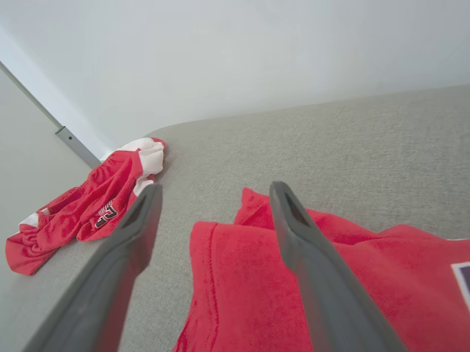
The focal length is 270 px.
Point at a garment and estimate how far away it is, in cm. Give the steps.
Location: (83, 214)
Edges: (11, 269), (163, 153)
Span in pixels = sqrt((163 - 11)^2 + (269 - 153)^2) = 191 px
True span ≈ 29.1 cm
Distance from the camera = focal length * true span / span in pixels = 270 * 29.1 / 191 = 41.1 cm
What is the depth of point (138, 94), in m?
0.759
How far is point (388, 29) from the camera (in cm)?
36.8
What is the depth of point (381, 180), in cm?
20.9
